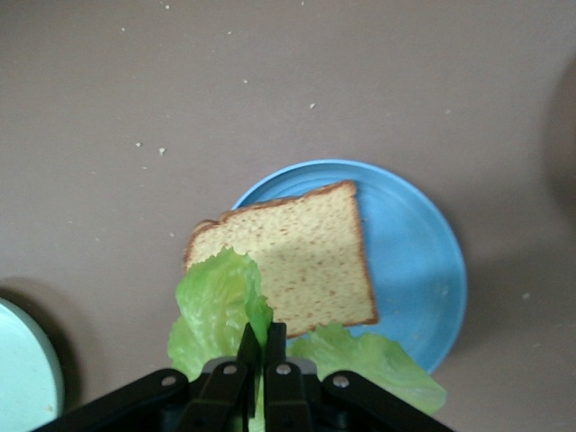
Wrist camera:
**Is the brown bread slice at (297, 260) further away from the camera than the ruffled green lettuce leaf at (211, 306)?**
Yes.

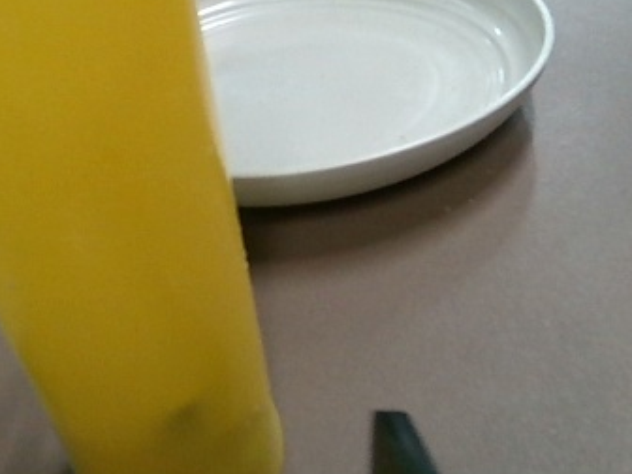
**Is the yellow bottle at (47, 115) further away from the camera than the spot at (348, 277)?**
No.

